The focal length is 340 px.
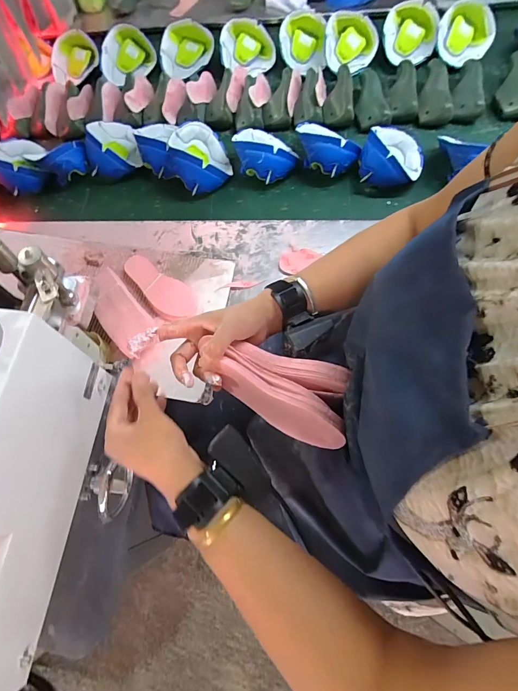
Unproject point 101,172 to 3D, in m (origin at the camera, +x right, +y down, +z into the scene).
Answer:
(-0.385, -0.414, 0.782)

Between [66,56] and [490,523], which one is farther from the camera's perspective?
[66,56]

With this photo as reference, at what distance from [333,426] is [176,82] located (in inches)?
40.45

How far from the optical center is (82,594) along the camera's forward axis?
0.475 metres

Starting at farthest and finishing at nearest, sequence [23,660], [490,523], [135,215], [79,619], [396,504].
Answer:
1. [135,215]
2. [79,619]
3. [23,660]
4. [396,504]
5. [490,523]

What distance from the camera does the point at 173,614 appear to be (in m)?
1.006

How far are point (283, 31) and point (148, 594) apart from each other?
168.7 centimetres

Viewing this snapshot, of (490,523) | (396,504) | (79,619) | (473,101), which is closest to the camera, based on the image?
(490,523)

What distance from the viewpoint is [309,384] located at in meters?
0.409

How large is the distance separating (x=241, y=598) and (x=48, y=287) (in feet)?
1.266

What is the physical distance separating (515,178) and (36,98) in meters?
1.184

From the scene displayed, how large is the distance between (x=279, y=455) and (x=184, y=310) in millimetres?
300

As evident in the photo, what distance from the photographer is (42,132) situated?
2.905 feet

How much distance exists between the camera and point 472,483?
0.196 metres

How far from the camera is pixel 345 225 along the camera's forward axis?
0.731 meters

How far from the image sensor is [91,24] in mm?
1107

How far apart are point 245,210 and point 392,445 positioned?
2.098 feet

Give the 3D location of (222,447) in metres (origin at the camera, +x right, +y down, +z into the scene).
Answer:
(-0.039, 0.098, 0.325)

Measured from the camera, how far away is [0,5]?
767 mm

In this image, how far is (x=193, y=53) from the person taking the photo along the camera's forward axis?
99.3cm

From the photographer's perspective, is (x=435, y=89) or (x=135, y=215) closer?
(x=135, y=215)

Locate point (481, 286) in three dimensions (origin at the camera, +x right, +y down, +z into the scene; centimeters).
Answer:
(13.7, -3.7, 23.3)

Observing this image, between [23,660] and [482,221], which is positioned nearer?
[482,221]
